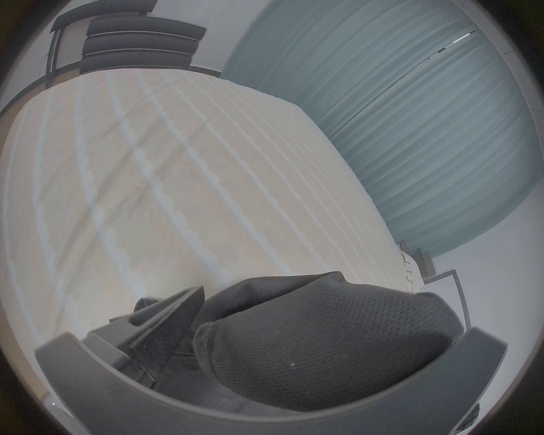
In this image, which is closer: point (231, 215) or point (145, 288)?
point (145, 288)
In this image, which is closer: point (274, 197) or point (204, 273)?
point (204, 273)
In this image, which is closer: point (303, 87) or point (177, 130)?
point (177, 130)
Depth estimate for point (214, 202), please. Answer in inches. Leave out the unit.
7.5
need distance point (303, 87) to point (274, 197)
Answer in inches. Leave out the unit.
57.7
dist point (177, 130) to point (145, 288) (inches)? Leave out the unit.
9.3
